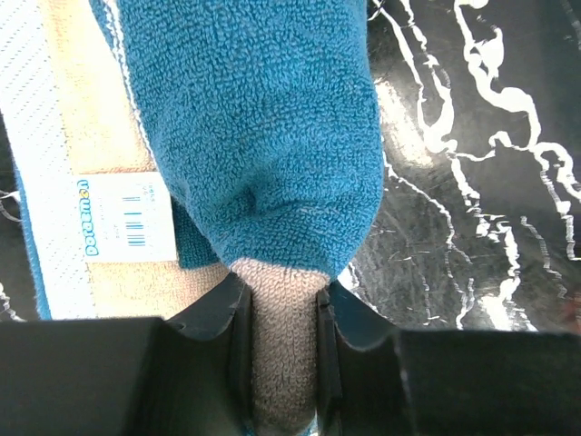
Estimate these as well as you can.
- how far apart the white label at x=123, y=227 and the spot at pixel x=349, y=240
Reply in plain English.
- The direct distance between the white label at x=123, y=227 and the spot at pixel x=349, y=240 works out to 0.087 m.
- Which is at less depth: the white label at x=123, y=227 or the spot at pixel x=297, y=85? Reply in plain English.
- From the camera's viewpoint, the closer of the white label at x=123, y=227 and the spot at pixel x=297, y=85 is the spot at pixel x=297, y=85.
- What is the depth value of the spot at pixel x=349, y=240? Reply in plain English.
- From the viewpoint of this photo, the spot at pixel x=349, y=240 is 0.105 m away.
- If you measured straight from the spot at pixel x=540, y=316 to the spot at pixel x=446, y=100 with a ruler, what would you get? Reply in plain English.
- The segment joining the spot at pixel x=540, y=316 and the spot at pixel x=446, y=100 has a length of 0.143 m.
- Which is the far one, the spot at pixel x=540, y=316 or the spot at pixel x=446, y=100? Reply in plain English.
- Of the two, the spot at pixel x=540, y=316 and the spot at pixel x=446, y=100, the farther is the spot at pixel x=540, y=316.
